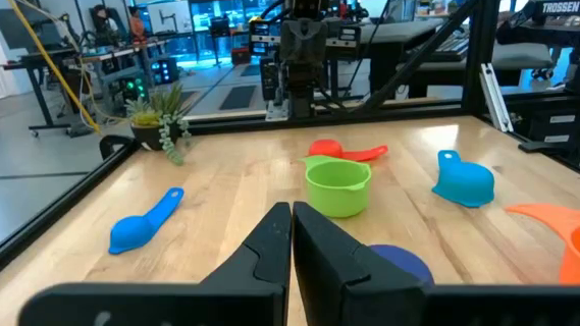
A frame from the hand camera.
### How far are the gripper fingertips from the green cup at (336, 176)? A rough figure will do.
About 34 centimeters.

### Determine whether the light blue cup at (466, 180) is positioned to the right of the gripper in the frame. (yes/no)
Yes

### Relative to my gripper, is the orange cup at (561, 218) on the left or the right?
Right, as far as I can tell.

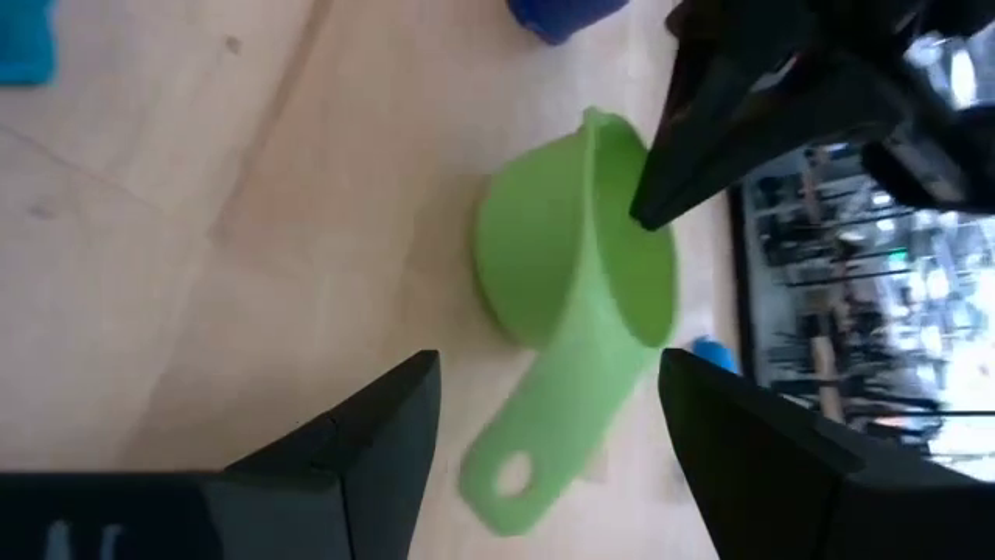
### How far are the gripper fingertips from the green cup? A rough figure will do.
About 3 centimeters.

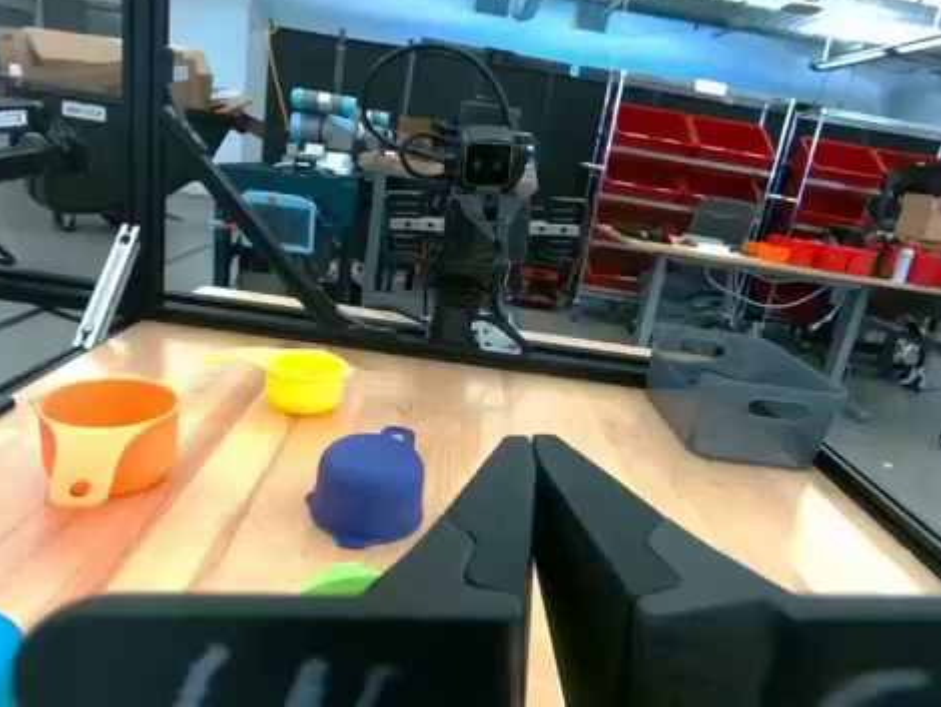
### How far are the gripper fingertips from the orange cup at (93, 455)? A rough figure will do.
About 35 centimeters.

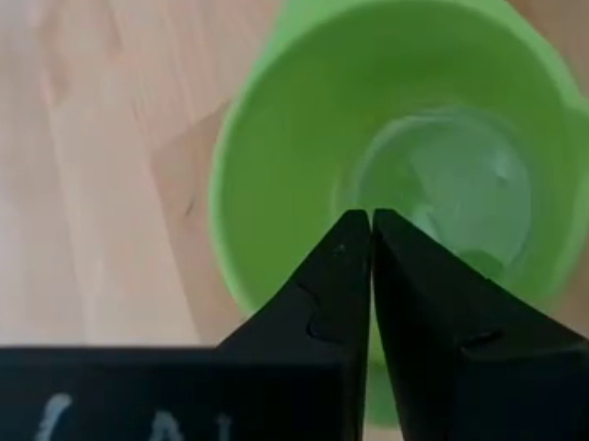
### How far are the gripper fingertips from the green cup? A rough figure will do.
About 5 centimeters.

